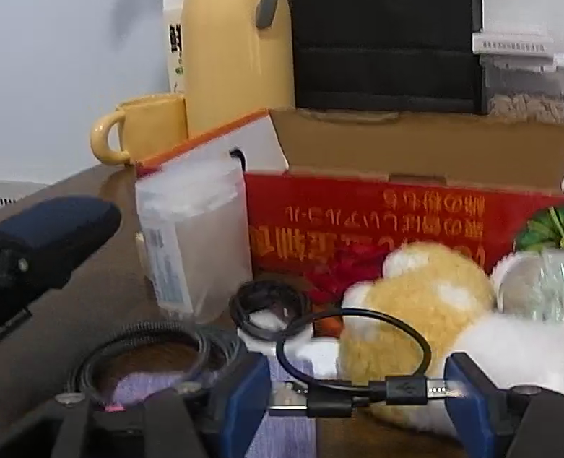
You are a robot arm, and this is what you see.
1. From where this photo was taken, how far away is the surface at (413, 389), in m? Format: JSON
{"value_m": 0.131}
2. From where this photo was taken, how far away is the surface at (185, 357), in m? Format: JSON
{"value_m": 0.278}
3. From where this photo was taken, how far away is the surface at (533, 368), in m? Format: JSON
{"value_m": 0.174}
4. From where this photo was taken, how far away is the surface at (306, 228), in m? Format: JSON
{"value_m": 0.334}
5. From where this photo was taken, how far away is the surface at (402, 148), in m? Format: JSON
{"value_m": 0.520}
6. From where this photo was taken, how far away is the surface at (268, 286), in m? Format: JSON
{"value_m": 0.302}
